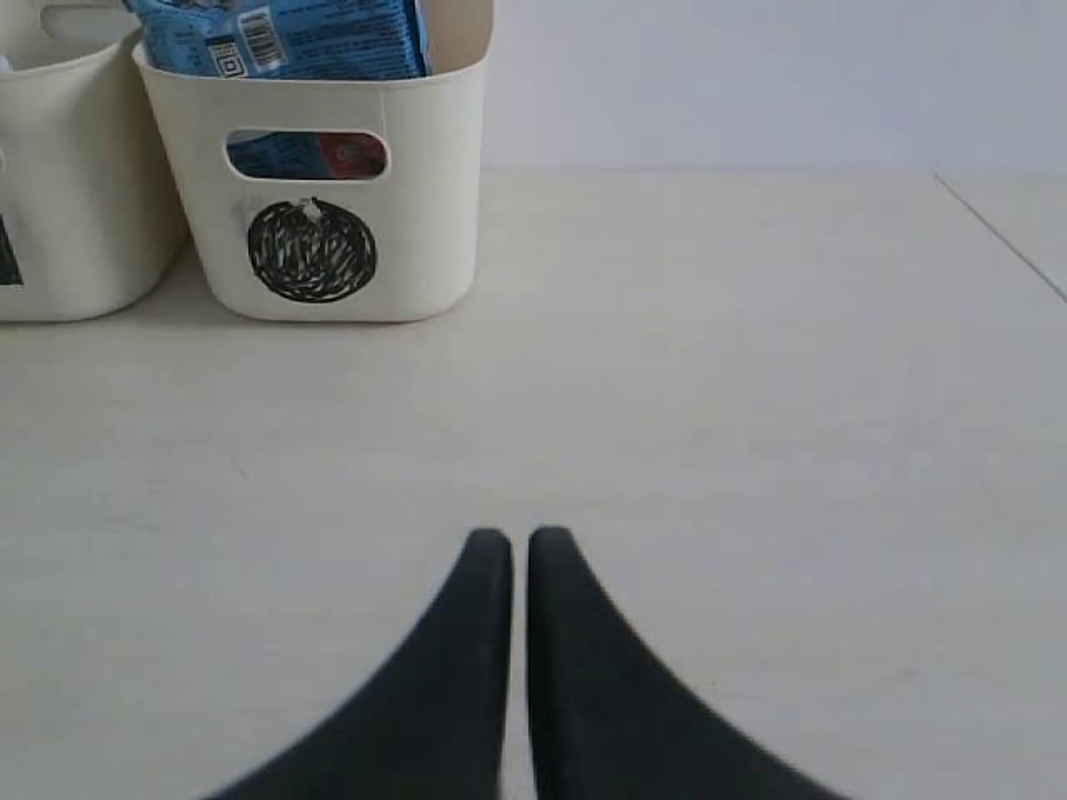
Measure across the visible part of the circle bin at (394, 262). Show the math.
Actual size ≈ 15.6 cm
Opposite edges: (183, 197), (481, 150)
Apparent size = √((481 - 183)² + (197 - 150)²) = 302 px
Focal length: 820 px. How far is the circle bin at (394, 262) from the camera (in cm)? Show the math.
Depth = focal length · actual size / apparent size = 820 · 15.6 / 302 = 42.4 cm
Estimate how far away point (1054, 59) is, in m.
0.612
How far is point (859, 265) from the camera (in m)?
0.540
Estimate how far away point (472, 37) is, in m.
0.545
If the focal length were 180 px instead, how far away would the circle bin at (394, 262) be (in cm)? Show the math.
Depth = focal length · actual size / apparent size = 180 · 15.6 / 302 = 9.3 cm
